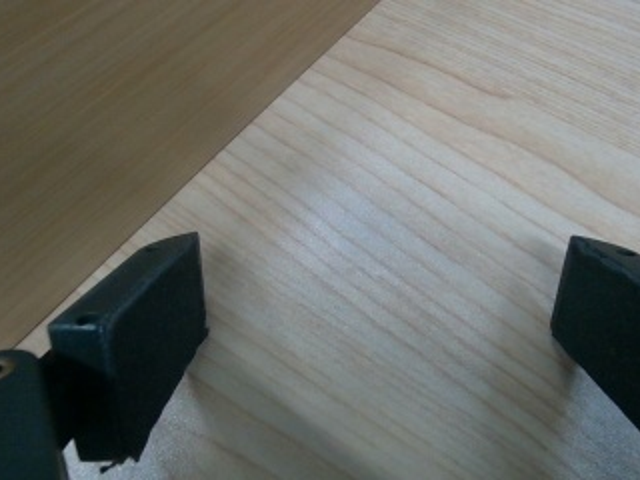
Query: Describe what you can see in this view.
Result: Two dark gripper jaws sit at the lower left and right edges, spread apart over a pale surface with wood grain. A browner wood-grain panel or surface fills the upper left corner, meeting the pale one along a diagonal line. No loose objects are visible between the jaws.
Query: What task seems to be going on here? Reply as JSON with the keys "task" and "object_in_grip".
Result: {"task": "unclear; the open gripper is over a bare wood-grain surface", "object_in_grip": null}
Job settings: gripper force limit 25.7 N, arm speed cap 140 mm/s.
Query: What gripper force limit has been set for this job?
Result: The gripper force limit is set to 25.7 N.
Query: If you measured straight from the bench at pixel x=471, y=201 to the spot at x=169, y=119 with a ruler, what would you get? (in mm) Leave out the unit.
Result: 100
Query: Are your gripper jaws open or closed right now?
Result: Open, holding nothing
